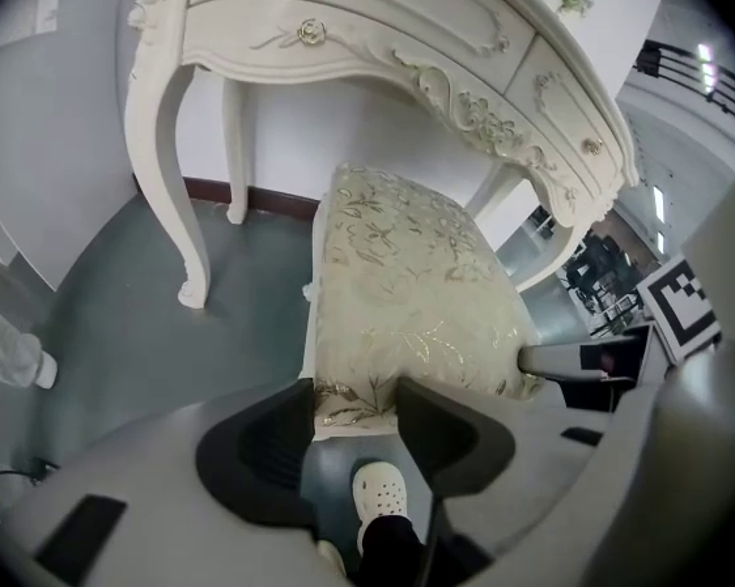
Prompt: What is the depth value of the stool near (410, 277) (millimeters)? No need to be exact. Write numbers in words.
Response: One hundred twenty-six millimetres.

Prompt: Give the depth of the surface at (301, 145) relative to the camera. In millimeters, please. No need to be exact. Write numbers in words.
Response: Five hundred fifty millimetres.

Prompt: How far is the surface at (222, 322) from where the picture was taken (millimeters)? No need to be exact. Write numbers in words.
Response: Four hundred sixty millimetres.

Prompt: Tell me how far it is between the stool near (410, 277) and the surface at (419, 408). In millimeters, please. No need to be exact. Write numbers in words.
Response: Seventy-seven millimetres.

